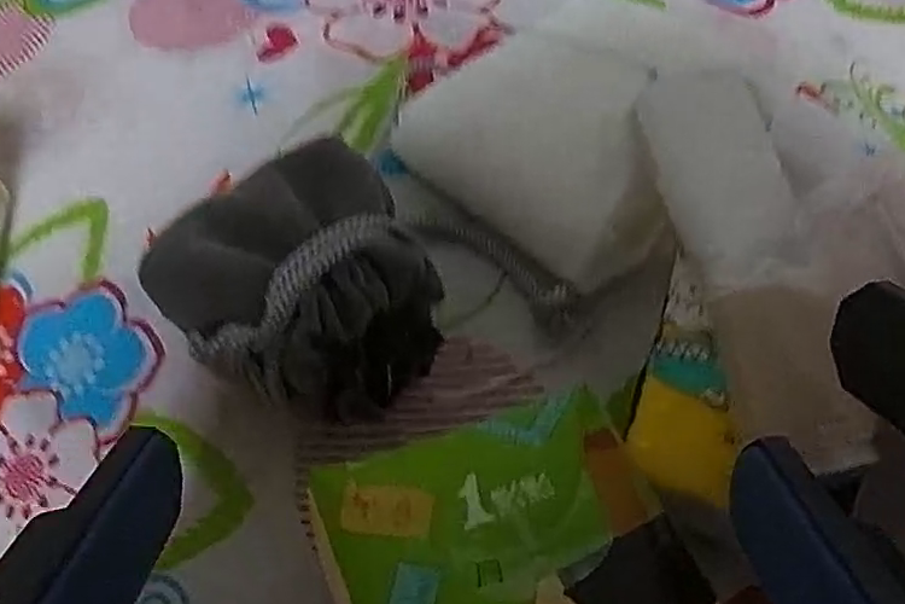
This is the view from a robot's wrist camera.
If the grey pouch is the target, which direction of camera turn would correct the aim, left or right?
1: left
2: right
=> 1: left
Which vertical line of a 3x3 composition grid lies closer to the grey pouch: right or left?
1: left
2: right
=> 1: left
